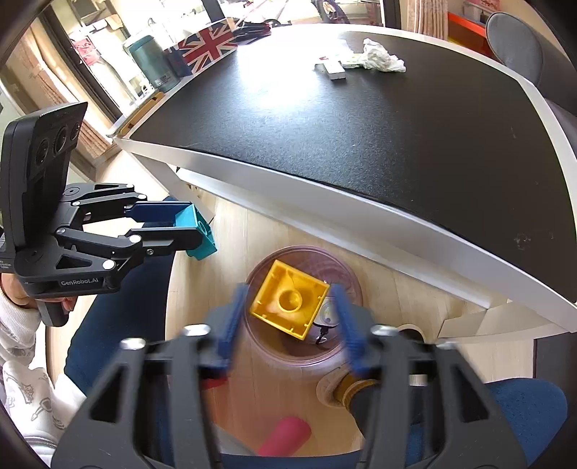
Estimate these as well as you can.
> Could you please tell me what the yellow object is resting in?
The yellow object is resting in a round, brownish bowl.
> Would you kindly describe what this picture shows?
A hand-held gripper holds a small teal object beside a black-topped table with white edges, while a round bowl below contains a yellow block-like object and a pale wooden floor lies underneath.
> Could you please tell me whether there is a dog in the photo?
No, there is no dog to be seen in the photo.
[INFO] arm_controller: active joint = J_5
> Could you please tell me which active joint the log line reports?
The log line reports the active joint as J_5.
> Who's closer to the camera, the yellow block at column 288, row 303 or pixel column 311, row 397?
the yellow block at column 288, row 303
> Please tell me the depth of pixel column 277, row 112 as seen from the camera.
7.9 inches
